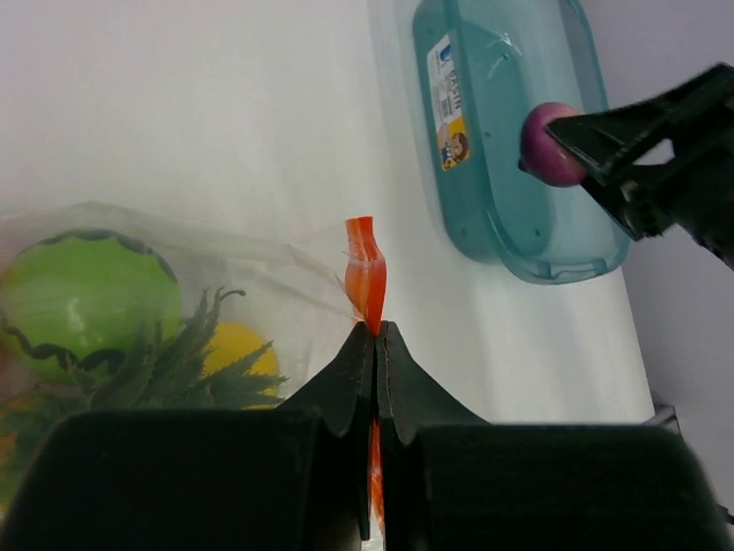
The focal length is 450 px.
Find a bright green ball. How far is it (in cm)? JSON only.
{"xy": [83, 292], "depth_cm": 24.5}
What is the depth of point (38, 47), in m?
0.29
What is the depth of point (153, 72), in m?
0.33
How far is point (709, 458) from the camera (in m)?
0.63
